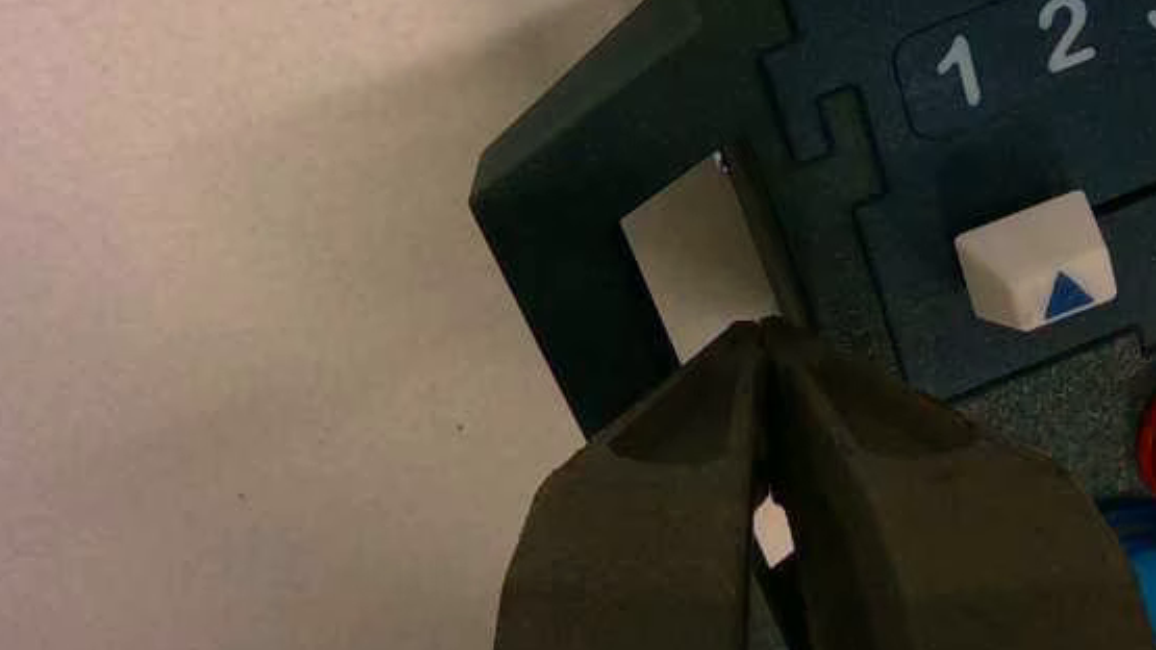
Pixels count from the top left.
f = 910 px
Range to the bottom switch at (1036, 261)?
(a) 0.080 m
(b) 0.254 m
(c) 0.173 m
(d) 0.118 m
d
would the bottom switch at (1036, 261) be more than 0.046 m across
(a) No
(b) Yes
a
